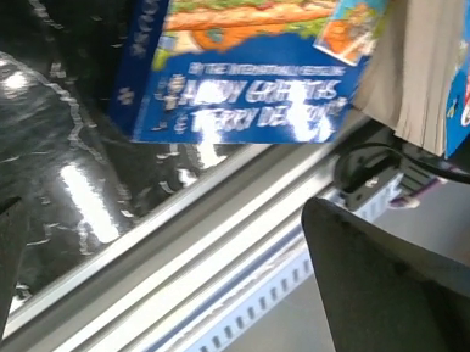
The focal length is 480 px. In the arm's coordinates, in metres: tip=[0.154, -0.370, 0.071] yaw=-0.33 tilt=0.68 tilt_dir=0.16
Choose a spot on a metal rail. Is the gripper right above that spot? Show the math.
Metal rail: at (186, 313)
Where the gripper would land: (81, 129)
Offset right in the image ≈ 0.058 m
Offset up in the image ≈ -0.154 m
Image right, in the arm's axes = (cos(yaw), sin(yaw)) = (cos(-0.33), sin(-0.33)) = (0.946, -0.324)
Image up, in the arm's axes = (-sin(yaw), cos(yaw)) = (0.324, 0.946)
Move = offset right × image right + offset up × image up = 0.058 × (0.946, -0.324) + (-0.154) × (0.324, 0.946) = (0.005, -0.164) m
Target = tip + move = (0.154, -0.370) + (0.005, -0.164) = (0.159, -0.534) m
Distance to move = √(0.005² + (-0.164)²) = 0.164 m
Lined up (within 0.02 m)? 0.164 ≥ 0.02, so no
